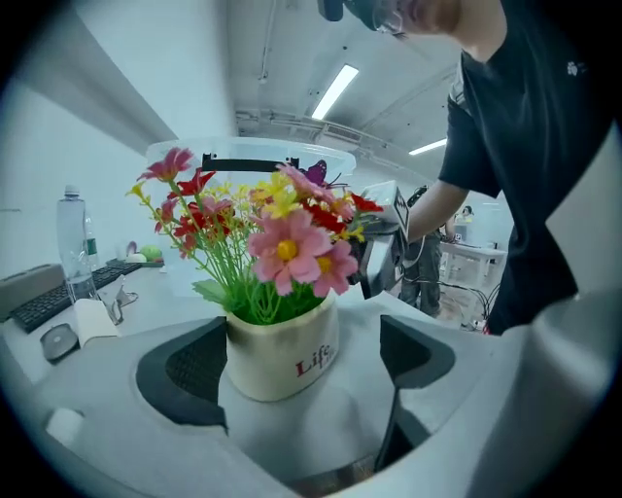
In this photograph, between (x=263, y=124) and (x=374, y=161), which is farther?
(x=374, y=161)

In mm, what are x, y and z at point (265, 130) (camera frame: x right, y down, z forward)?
(-937, -2604, 2735)

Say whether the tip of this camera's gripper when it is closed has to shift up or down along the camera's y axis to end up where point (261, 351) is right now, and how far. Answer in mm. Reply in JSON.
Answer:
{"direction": "down", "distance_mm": 26}

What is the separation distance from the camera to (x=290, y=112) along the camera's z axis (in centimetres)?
216.5

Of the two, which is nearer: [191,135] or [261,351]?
[261,351]

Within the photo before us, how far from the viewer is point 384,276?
0.408 feet

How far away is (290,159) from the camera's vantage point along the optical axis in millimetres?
246

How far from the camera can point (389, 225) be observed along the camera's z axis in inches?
6.78

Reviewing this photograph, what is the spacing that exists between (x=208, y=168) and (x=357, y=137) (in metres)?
3.805

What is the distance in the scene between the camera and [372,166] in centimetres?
367.4

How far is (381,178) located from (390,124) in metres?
1.564

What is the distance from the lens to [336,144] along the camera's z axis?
9.739 feet

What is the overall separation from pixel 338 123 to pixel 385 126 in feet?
3.527

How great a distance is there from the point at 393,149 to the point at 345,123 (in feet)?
5.236

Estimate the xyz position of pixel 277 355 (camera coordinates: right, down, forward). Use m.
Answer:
(-0.023, 0.083, 0.096)

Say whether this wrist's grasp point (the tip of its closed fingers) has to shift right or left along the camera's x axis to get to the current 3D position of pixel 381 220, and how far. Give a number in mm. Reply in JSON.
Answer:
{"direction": "right", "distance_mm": 90}

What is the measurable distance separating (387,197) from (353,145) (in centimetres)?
373.2

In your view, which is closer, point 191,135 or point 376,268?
point 376,268

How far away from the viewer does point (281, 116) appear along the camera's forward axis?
227.9 centimetres

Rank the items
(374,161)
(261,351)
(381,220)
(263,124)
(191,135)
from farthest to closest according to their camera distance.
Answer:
(374,161), (263,124), (191,135), (381,220), (261,351)

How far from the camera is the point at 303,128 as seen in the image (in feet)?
9.277

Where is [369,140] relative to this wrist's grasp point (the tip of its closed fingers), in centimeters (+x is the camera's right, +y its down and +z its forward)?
(153.9, -269.2, 291.9)

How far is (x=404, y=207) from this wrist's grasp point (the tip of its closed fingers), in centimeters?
19.4

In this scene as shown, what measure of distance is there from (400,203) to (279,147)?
0.223 m

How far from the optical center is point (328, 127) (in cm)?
261.7

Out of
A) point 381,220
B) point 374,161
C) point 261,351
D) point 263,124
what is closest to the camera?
point 261,351

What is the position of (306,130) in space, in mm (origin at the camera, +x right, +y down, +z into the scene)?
(-22, -2708, 2915)
